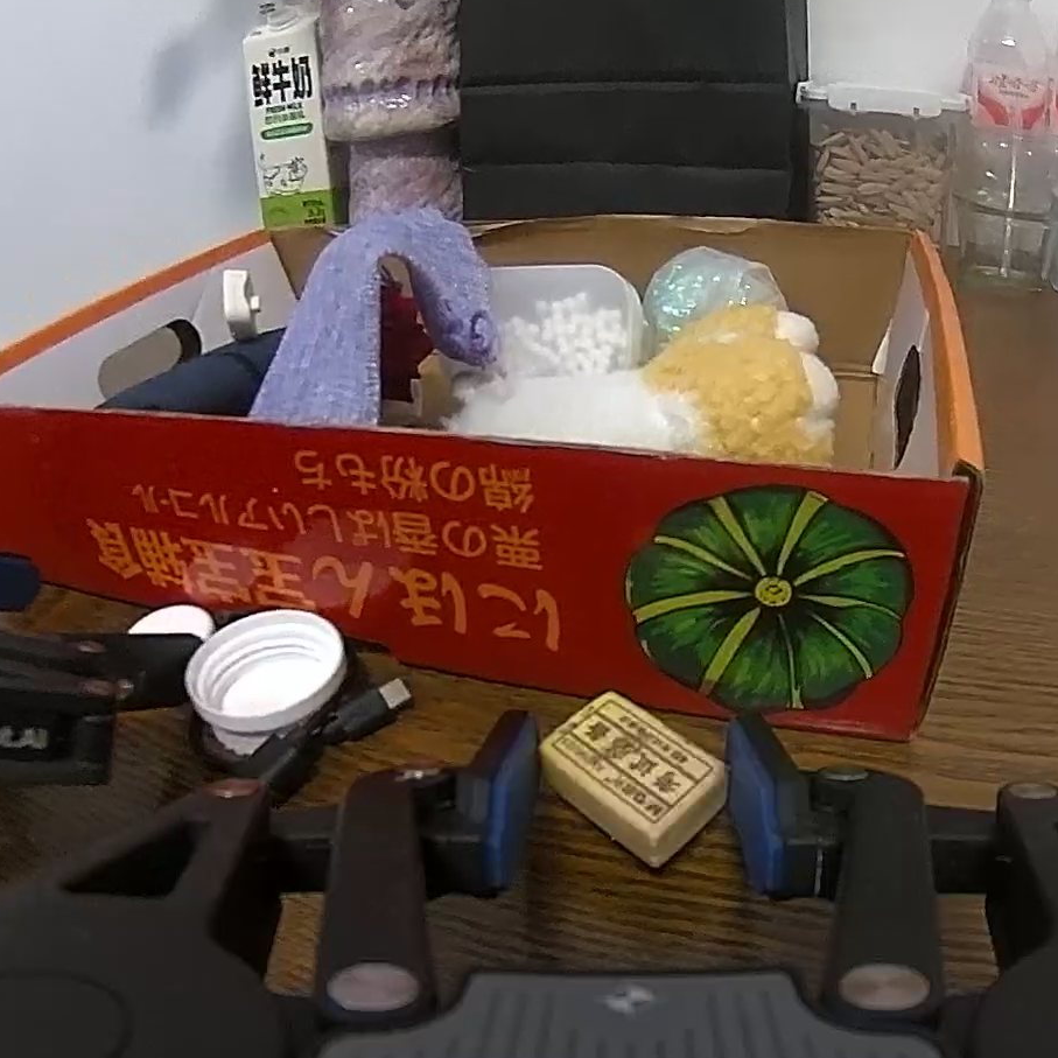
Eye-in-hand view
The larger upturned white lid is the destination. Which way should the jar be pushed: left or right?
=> Left.
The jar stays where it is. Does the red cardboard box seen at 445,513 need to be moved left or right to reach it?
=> Right.
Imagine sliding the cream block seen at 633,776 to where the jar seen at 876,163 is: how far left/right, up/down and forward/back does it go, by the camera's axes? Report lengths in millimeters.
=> Right: 163 millimeters / up: 291 millimeters / forward: 378 millimeters.
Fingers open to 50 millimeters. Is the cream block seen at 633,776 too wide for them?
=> No.
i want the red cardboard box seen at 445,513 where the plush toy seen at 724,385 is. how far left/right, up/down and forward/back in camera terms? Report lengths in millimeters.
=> Right: 65 millimeters / up: 35 millimeters / forward: 49 millimeters.
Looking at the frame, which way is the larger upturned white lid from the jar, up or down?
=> Down.
